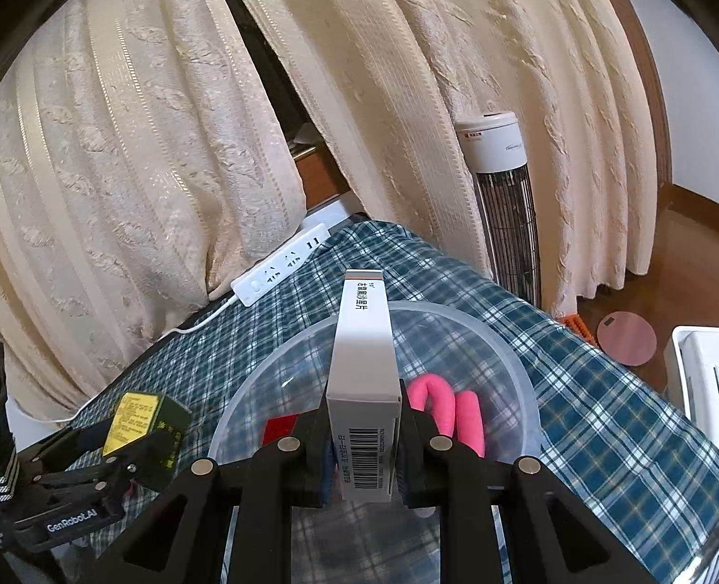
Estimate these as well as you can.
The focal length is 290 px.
Say how far point (x=531, y=358) is from point (x=400, y=450). [millimetres]
Answer:
They're about 140 mm apart.
Compare the depth of point (x=375, y=339) and point (x=400, y=450); which is closer to the camera?
Answer:
Point (x=400, y=450), by the look of it.
In the actual world, point (x=127, y=214) is how far from point (x=157, y=351) in millimetres?
Answer:
It's about 310 mm.
What distance separates point (x=531, y=358) from the camera in millimetres?
Answer:
That's 171 mm.
what depth is point (x=127, y=214) at
[millimetres]
Answer:
Its depth is about 355 mm.
quick q: point (x=157, y=351) under 210 mm from the cam? Return a boolean.
Answer:
False
